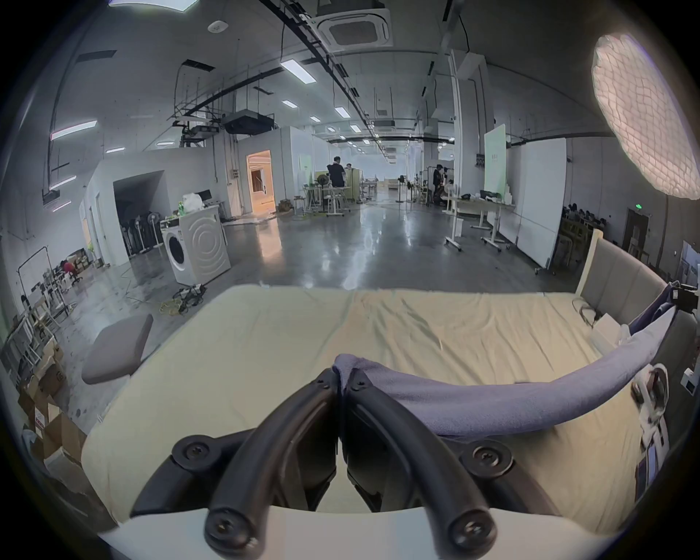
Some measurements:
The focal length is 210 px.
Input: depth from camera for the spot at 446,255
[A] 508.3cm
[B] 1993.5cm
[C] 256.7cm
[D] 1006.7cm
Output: C
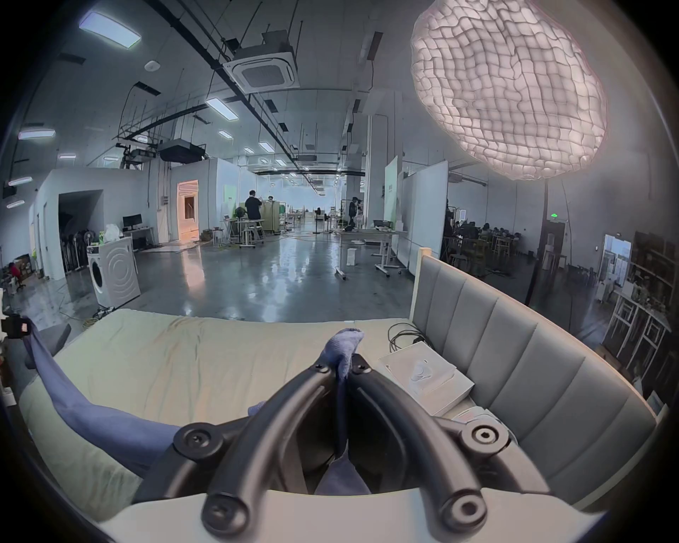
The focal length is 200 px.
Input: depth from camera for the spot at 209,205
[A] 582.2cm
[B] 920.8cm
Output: A
